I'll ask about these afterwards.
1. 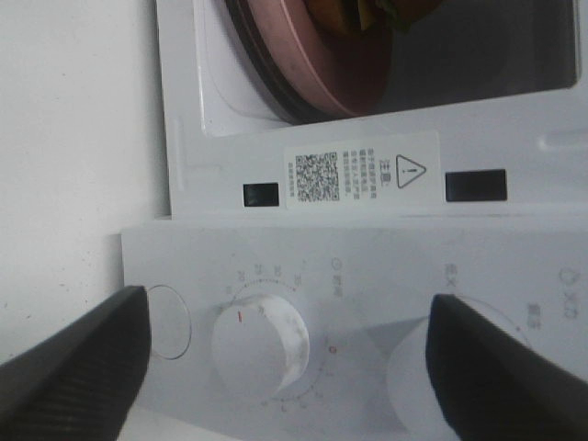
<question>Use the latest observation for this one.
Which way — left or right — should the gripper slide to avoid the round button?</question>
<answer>right</answer>
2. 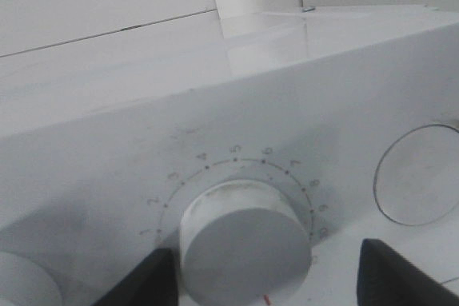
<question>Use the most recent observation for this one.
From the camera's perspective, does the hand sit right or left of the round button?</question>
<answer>left</answer>
